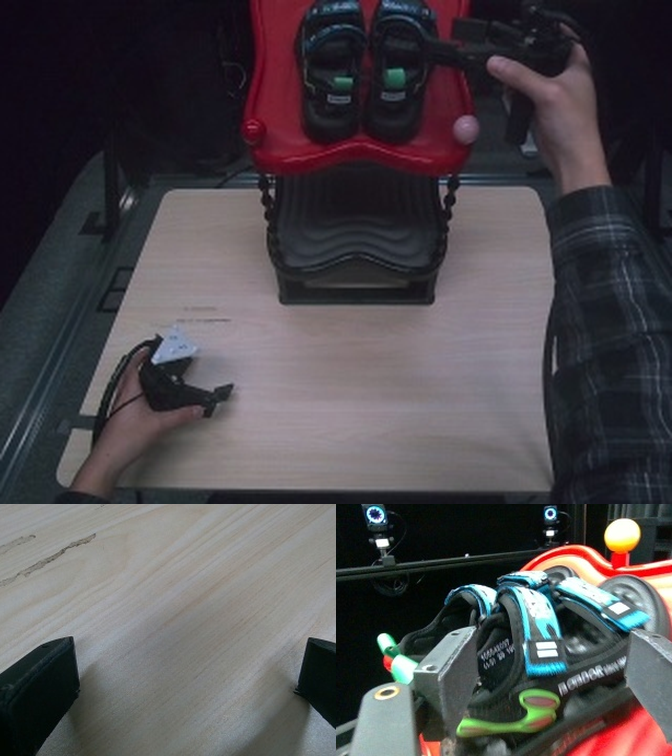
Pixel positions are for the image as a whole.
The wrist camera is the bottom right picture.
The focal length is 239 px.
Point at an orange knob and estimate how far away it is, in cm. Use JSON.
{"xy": [622, 535], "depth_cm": 23.2}
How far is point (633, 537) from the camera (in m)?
0.232
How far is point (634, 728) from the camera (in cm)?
14.5
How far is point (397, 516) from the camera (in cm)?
95.2
